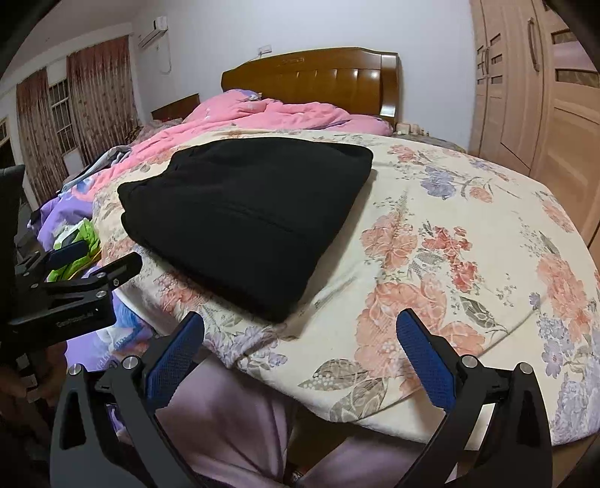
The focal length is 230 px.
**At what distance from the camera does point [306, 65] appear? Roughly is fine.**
147 cm

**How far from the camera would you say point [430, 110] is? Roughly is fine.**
133 cm

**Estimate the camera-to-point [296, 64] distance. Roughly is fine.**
150 cm

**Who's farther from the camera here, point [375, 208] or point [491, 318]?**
point [375, 208]

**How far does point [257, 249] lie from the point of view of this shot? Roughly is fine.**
15 cm

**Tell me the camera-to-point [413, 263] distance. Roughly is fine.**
19 cm

